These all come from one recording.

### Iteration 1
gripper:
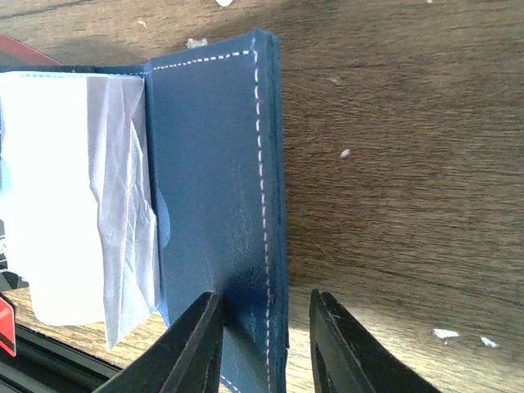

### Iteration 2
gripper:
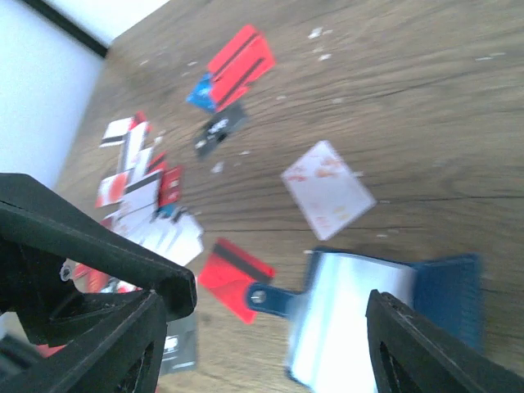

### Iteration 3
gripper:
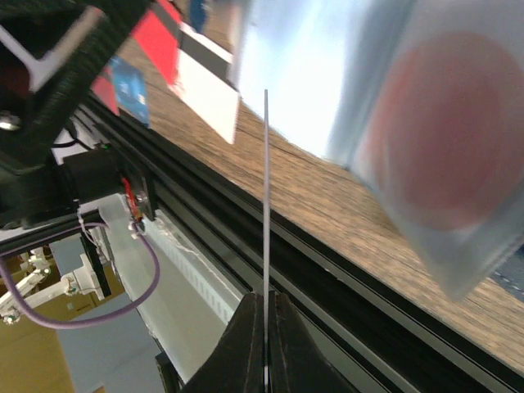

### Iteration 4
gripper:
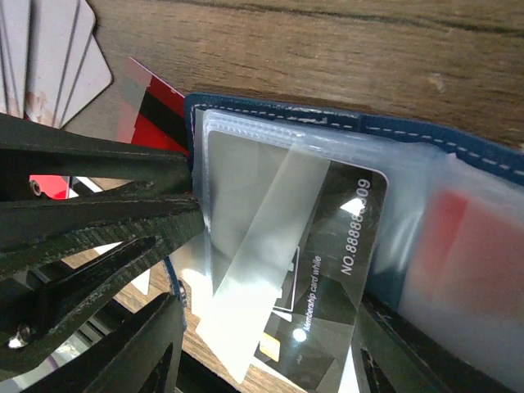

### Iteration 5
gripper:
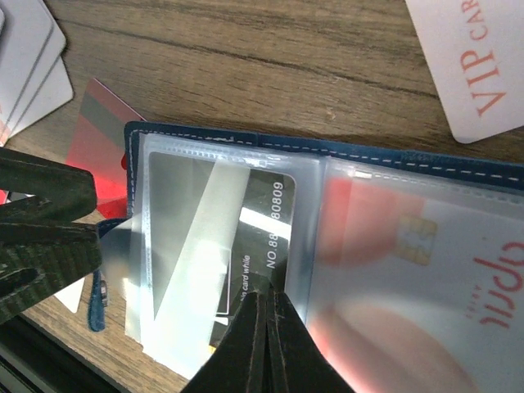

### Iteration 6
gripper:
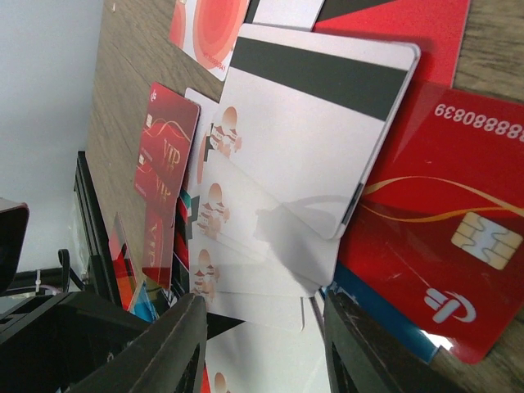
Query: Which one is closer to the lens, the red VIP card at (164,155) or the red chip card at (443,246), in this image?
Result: the red chip card
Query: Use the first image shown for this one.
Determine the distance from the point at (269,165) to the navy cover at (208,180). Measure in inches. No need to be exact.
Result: 1 inch
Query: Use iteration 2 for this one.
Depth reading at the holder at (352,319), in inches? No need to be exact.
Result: 8 inches
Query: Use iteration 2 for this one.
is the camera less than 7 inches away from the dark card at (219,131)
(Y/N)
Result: N
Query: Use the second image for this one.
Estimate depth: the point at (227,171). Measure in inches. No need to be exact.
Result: 15 inches
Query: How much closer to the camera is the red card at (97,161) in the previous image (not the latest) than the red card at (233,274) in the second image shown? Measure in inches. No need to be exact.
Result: 7 inches
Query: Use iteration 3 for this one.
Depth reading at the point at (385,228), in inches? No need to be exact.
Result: 5 inches
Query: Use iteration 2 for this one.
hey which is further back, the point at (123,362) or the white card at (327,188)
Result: the white card at (327,188)
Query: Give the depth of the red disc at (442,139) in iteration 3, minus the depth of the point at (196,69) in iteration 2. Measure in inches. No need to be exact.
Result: -17 inches
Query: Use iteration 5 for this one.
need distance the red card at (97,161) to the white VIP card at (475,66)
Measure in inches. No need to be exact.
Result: 6 inches
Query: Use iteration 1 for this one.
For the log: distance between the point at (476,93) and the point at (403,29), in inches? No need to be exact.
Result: 1 inch
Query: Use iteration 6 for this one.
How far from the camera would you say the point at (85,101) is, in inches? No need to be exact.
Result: 18 inches
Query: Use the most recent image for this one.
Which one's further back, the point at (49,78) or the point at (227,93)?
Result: the point at (49,78)
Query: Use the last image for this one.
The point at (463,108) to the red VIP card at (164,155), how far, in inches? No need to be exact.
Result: 7 inches
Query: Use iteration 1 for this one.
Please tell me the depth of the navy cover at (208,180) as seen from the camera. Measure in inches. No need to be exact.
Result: 3 inches
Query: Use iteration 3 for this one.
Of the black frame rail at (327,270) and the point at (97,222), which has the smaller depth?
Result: the black frame rail at (327,270)
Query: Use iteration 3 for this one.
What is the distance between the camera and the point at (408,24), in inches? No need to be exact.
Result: 4 inches
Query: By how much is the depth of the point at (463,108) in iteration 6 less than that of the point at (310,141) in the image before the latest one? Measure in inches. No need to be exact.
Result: 1 inch
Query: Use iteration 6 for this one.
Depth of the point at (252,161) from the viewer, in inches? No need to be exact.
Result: 5 inches
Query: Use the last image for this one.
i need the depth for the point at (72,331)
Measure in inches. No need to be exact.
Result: 6 inches
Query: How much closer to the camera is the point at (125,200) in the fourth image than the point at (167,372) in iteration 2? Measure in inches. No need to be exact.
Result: 9 inches
